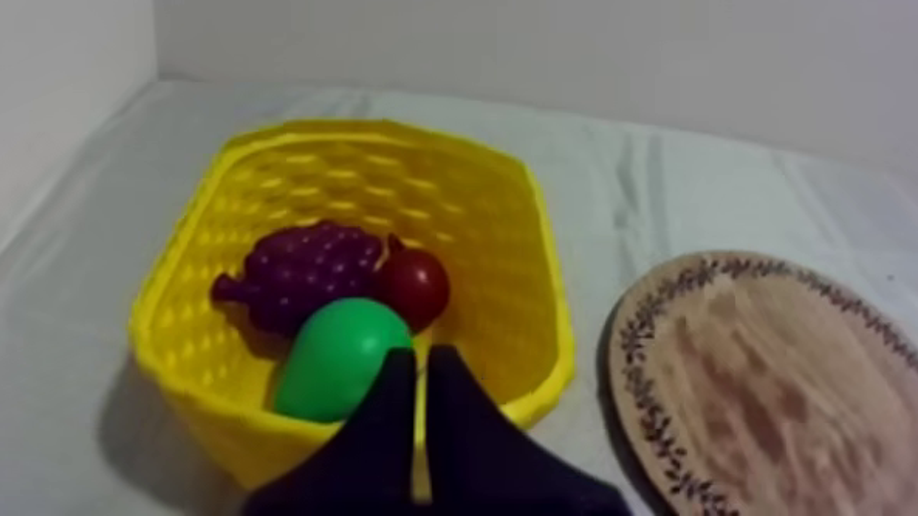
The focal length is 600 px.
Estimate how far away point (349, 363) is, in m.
0.303
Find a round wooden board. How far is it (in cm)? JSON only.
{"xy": [770, 385], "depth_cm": 36.7}
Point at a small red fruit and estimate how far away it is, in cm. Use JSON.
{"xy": [415, 285], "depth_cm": 37.2}
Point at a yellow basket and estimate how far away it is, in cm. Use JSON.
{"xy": [530, 259], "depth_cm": 32.8}
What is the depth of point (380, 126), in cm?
38.9
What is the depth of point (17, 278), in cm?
40.9
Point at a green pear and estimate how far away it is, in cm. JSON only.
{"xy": [338, 355], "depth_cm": 30.5}
